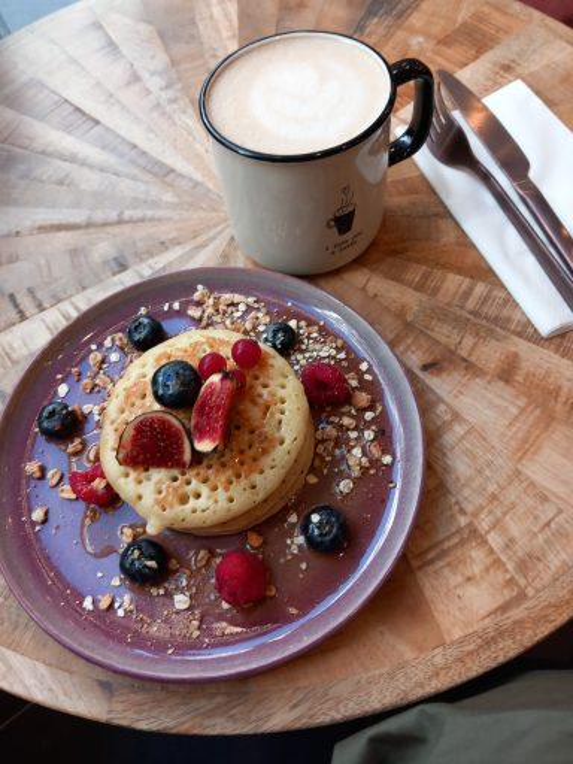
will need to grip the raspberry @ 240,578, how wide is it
2.3 cm
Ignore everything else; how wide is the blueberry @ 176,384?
2.1 cm
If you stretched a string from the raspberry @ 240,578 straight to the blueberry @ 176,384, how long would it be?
8.8 cm
